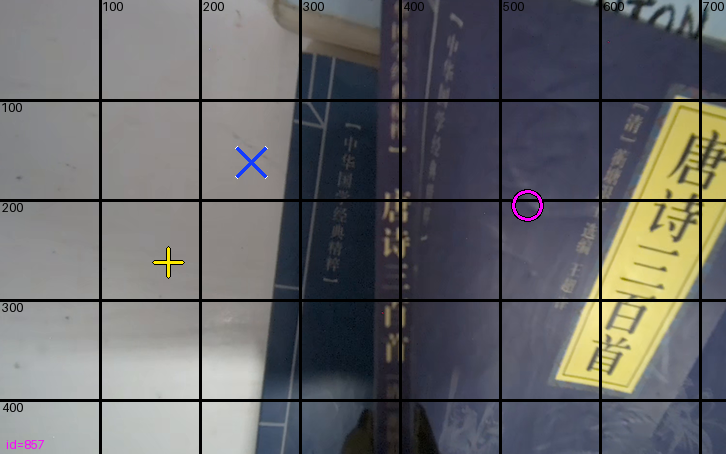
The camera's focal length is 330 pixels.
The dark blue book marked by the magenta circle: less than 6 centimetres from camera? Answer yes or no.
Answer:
No.
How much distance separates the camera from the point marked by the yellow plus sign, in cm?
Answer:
11.3 centimetres.
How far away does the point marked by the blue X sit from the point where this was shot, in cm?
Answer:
10.9 centimetres.
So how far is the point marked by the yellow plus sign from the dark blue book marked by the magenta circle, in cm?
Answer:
11.9 centimetres.
